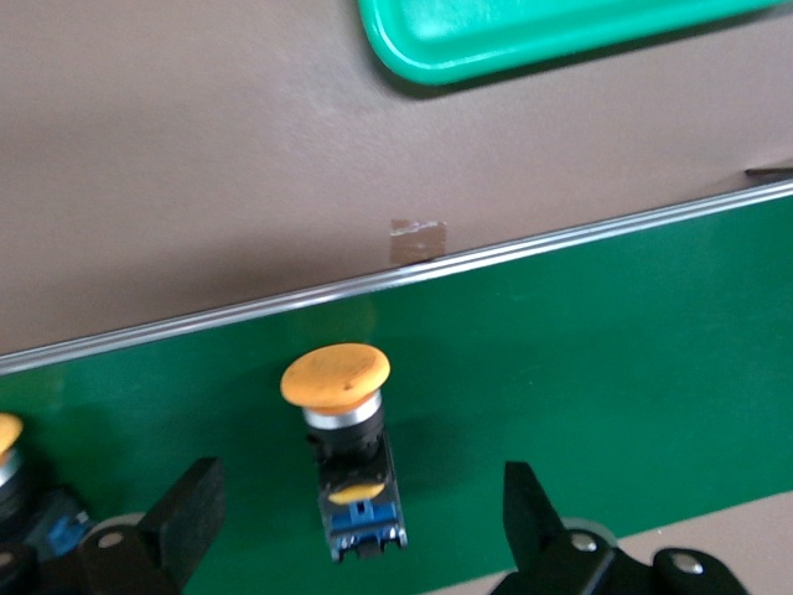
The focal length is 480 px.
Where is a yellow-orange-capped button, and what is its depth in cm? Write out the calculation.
Position in the image: (335, 378)
Edge pixels: (281, 378), (385, 378)
Apparent size = 385 - 281 = 104 px
True size: about 3.9 cm
Distance from the camera = focal length * true size / apparent size = 480 * 3.9 / 104 = 18.0 cm
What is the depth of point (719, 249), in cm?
19.9
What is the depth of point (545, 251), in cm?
19.0
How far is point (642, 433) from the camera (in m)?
0.216
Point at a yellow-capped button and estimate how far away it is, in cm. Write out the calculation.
Position in the image: (9, 422)
Edge pixels: (11, 414), (11, 446)
Apparent size = 446 - 414 = 32 px
True size: about 1.2 cm
Distance from the camera = focal length * true size / apparent size = 480 * 1.2 / 32 = 18.0 cm
